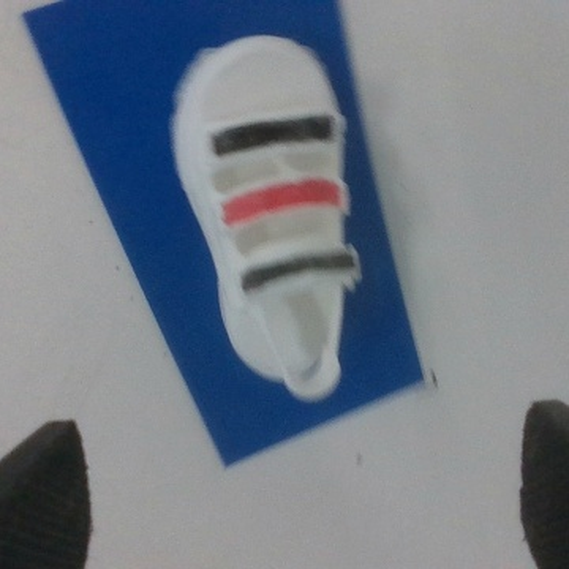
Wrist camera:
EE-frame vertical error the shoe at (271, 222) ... Up by 1.1 cm.
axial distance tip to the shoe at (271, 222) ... 11.4 cm.
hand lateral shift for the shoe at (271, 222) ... Left by 1.0 cm.
